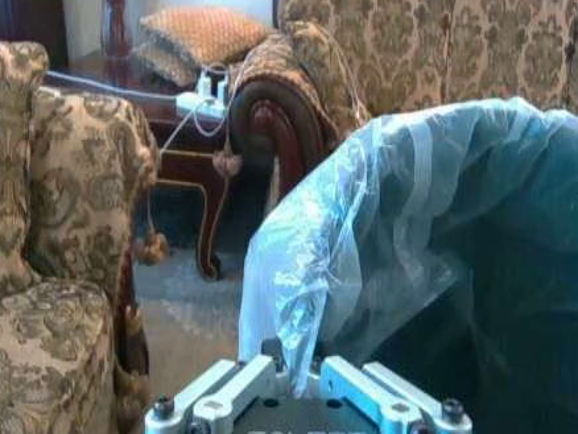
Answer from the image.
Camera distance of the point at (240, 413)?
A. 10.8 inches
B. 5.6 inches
B
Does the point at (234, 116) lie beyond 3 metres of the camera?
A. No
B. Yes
A
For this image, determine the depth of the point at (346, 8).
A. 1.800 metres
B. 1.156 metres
A
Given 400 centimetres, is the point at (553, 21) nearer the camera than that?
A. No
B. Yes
B
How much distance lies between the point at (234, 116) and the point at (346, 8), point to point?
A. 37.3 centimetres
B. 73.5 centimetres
B
